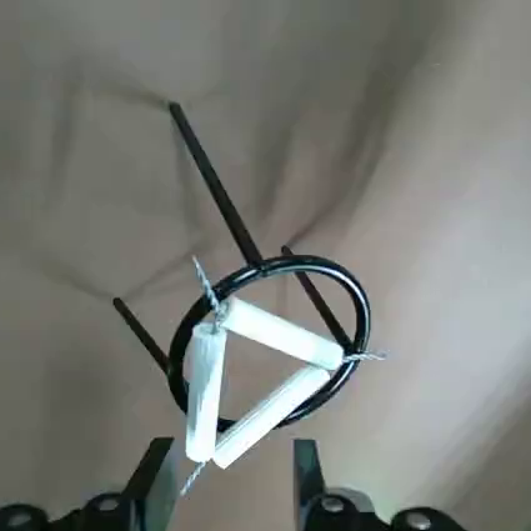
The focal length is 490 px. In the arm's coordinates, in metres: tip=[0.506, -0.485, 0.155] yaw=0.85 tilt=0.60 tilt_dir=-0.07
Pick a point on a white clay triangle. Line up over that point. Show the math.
White clay triangle: at (279, 417)
Going straight down, the gripper lands at: (219, 424)
Offset right in the image: about 0.024 m
Offset up in the image: about -0.009 m
Image right, in the arm's axes = (cos(yaw), sin(yaw)) = (cos(0.85), sin(0.85)) = (0.660, 0.751)
Image up, in the arm's axes = (-sin(yaw), cos(yaw)) = (-0.751, 0.660)
Move = offset right * image right + offset up * image up = 0.024 * (0.660, 0.751) + (-0.009) * (-0.751, 0.660) = (0.023, 0.012) m
Target = tip + move = (0.506, -0.485) + (0.023, 0.012) = (0.529, -0.473) m
Length of the move = sqrt(0.023^2 + 0.012^2) = 0.026 m
Already lined up (within 0.02 m)? 0.026 >= 0.02, so no
